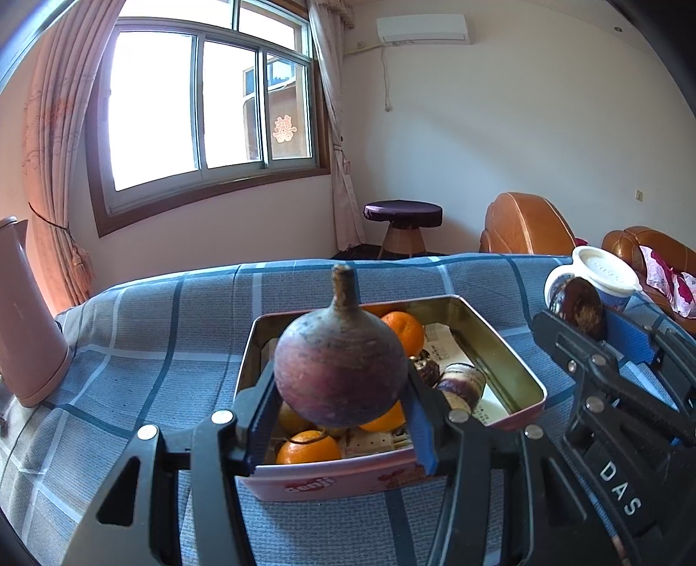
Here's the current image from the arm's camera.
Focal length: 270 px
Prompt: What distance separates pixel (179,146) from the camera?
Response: about 1001 mm

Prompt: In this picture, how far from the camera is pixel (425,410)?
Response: about 82 mm

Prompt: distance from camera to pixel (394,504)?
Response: about 123 mm

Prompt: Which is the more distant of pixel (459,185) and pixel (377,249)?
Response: pixel (377,249)

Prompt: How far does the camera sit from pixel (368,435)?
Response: about 171 mm

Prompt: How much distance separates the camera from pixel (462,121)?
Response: about 1723 mm

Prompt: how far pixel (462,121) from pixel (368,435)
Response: about 2454 mm

